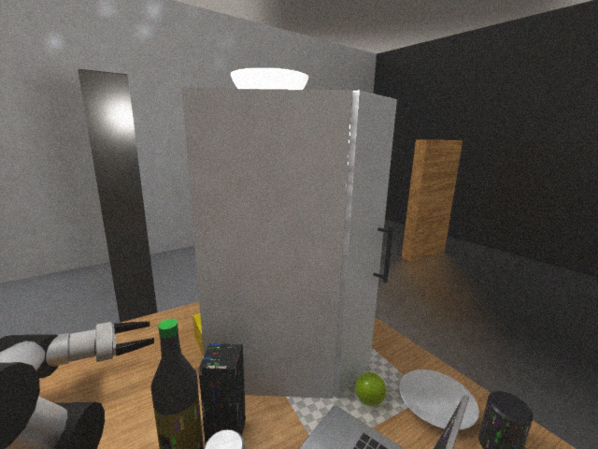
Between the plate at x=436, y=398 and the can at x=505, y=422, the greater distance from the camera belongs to the plate.
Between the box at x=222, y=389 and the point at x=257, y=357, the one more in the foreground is the box at x=222, y=389.
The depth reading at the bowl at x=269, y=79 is 64.7 cm.
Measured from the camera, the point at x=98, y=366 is 81.8 cm away.
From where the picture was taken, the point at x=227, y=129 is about 56.5 cm away.
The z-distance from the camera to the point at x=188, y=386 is 51.9 cm.
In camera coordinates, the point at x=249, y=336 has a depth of 68.9 cm.
